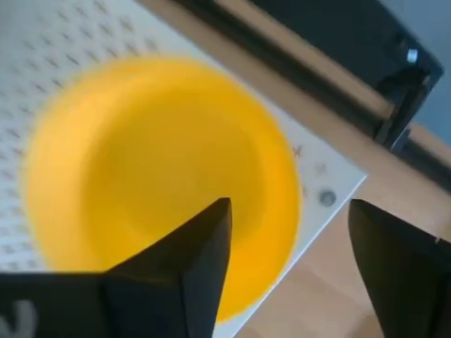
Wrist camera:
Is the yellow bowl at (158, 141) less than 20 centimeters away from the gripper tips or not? yes
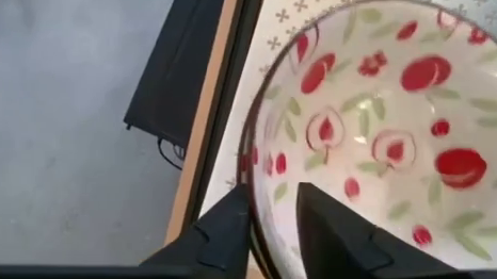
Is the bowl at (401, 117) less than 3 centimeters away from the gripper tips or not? no
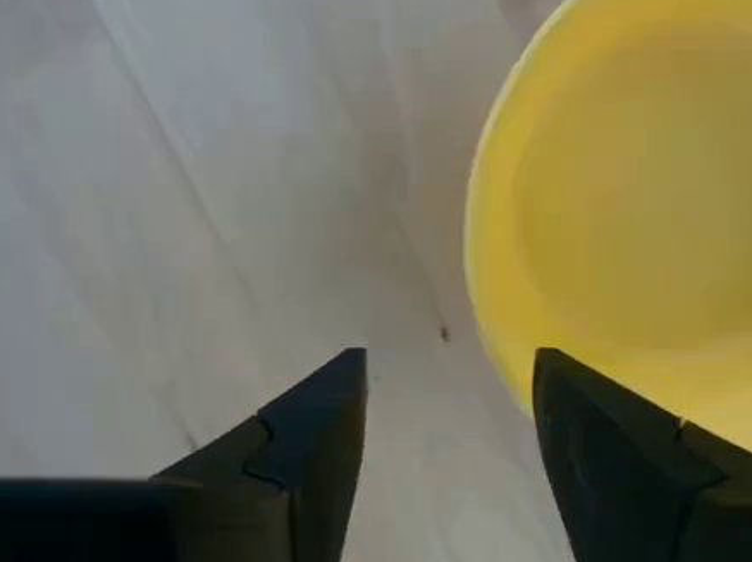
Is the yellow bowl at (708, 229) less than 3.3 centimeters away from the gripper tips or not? no
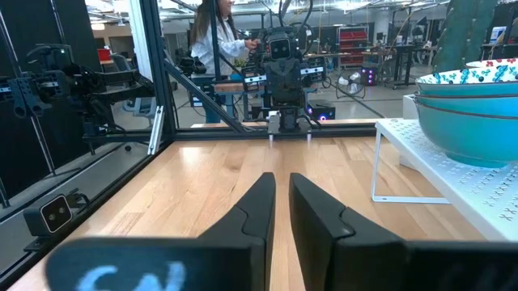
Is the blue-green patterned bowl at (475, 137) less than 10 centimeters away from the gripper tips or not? no
